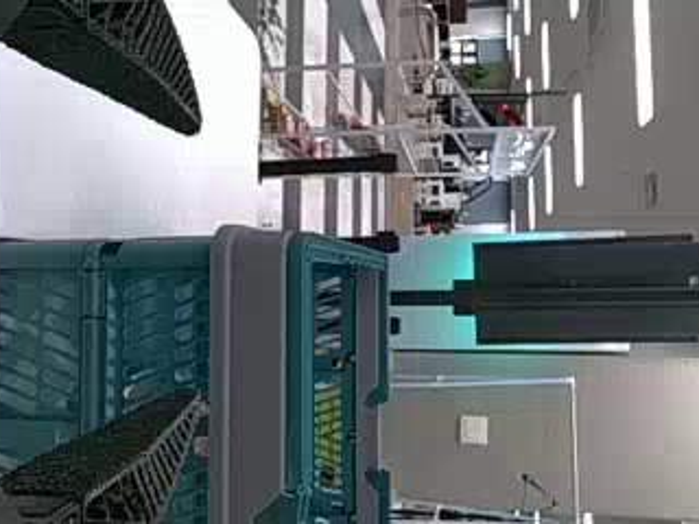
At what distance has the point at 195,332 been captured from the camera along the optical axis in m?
0.302

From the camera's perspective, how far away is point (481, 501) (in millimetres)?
2120

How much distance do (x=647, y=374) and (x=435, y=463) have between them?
104.0 cm

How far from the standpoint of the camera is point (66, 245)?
12.03 inches

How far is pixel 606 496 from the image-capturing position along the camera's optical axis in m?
1.988

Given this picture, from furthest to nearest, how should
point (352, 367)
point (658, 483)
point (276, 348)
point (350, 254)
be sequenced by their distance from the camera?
1. point (658, 483)
2. point (352, 367)
3. point (350, 254)
4. point (276, 348)

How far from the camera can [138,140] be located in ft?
1.761

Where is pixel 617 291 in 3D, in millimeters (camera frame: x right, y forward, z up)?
(798, 1339, -88)

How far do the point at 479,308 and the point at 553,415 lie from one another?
3.207ft

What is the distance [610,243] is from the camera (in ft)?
4.817

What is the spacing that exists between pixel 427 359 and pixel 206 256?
2.054 meters

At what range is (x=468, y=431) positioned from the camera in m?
2.158

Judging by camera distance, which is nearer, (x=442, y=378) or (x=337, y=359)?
(x=337, y=359)

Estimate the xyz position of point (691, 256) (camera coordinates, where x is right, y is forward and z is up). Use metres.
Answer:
(1.057, 1.363, 0.017)

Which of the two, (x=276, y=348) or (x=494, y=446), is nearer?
(x=276, y=348)

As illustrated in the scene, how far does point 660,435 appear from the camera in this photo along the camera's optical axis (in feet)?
6.377

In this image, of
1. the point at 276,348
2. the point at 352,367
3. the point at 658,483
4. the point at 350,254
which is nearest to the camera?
the point at 276,348

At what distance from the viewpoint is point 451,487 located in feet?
7.087

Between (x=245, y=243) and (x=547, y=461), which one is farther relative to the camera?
(x=547, y=461)

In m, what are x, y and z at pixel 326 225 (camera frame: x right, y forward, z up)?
(-0.181, 3.984, 0.301)

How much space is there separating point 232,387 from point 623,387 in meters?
2.194

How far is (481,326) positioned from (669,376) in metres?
1.111

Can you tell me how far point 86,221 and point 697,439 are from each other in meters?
2.410
